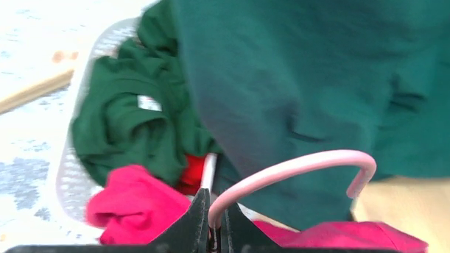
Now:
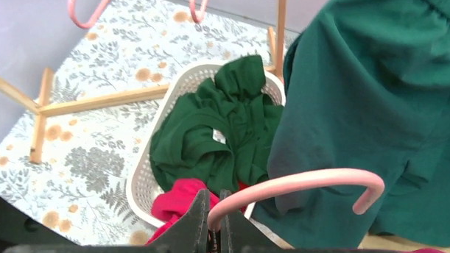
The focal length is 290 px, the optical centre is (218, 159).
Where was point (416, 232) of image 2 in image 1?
[423, 166]
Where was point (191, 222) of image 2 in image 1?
on the gripper
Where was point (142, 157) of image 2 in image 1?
[63, 153]
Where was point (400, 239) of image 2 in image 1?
[403, 180]
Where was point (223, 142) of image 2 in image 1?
[156, 109]
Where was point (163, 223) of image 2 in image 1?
[102, 230]
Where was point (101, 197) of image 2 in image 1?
[35, 215]
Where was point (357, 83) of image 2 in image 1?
out of view
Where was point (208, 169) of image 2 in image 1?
[143, 148]
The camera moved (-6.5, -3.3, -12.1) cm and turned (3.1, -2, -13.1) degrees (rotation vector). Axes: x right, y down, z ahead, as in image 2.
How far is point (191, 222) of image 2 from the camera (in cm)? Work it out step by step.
Same point in image 1: it moves with the camera, so can't triangulate
Depth by eye ≈ 9.8 cm
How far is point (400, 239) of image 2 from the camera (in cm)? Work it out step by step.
Same point in image 1: (403, 180)
Lens distortion: small
With the camera's turn undone = (403, 180) rotated by (-3.1, 2, 13.1) degrees = (408, 240)
Shift in x = 408 - 400 = 8 px, too small to triangulate
Depth by eye ≈ 51.4 cm
